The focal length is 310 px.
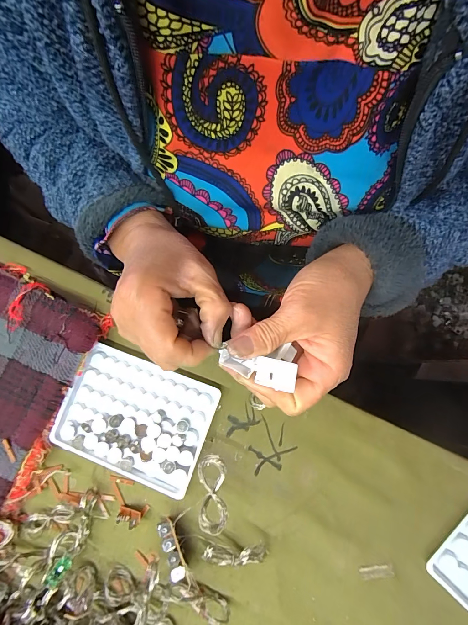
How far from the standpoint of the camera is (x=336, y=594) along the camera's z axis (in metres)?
0.241

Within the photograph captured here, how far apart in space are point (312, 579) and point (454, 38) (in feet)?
1.144

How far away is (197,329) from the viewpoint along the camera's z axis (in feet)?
0.742

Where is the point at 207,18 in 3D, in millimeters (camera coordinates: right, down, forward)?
(-15, -164, 176)

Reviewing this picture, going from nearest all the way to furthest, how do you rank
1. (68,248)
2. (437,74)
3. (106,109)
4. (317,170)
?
(437,74) → (106,109) → (317,170) → (68,248)

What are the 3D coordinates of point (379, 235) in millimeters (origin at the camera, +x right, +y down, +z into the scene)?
(101, -53, 217)

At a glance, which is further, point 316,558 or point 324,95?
point 316,558

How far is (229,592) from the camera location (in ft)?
0.807

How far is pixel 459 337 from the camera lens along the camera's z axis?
906mm

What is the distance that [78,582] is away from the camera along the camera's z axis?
0.249 meters

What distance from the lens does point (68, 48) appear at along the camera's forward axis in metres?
0.190

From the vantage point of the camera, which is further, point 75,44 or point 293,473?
point 293,473

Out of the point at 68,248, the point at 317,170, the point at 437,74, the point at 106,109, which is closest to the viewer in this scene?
the point at 437,74

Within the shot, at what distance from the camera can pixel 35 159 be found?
11.32 inches

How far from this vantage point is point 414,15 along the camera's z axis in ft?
0.503

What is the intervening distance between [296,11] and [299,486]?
312mm

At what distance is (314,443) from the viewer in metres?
0.261

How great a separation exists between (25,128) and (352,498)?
422mm

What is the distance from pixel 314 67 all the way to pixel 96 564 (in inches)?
15.70

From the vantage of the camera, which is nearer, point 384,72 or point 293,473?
point 384,72

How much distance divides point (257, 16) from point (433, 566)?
38.1cm

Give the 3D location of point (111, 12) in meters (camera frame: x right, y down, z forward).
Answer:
(-0.059, -0.145, 0.152)

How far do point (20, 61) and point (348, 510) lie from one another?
16.09 inches
